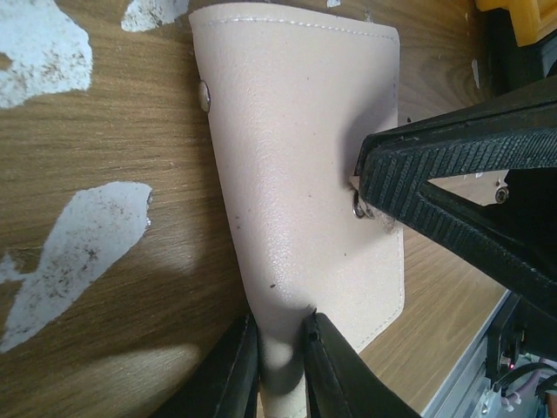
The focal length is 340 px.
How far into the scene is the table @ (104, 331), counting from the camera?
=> Roughly 7.0 cm
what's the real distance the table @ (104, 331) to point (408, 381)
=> Roughly 17.8 cm
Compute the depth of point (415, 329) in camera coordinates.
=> Roughly 19.0 cm
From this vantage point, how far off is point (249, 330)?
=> Roughly 8.4 cm
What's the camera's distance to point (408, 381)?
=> Roughly 19.1 cm
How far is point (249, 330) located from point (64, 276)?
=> Roughly 4.2 cm
